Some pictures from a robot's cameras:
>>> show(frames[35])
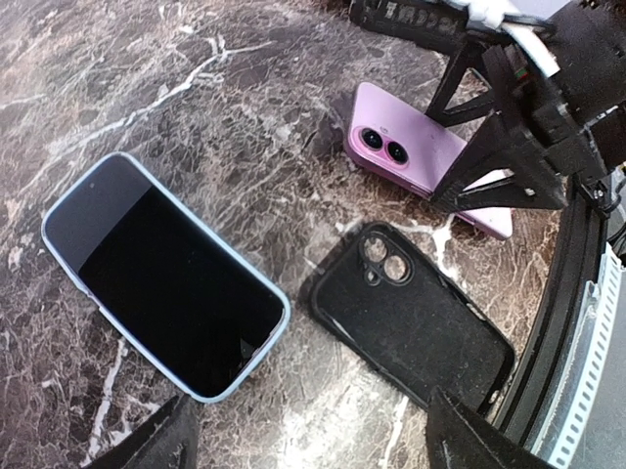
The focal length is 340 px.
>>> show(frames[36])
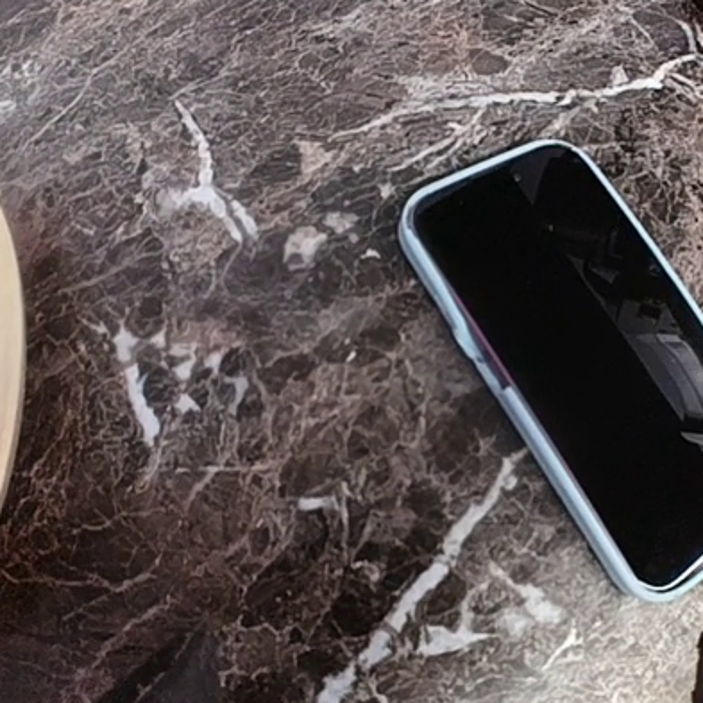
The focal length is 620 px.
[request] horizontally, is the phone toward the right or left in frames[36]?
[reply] right
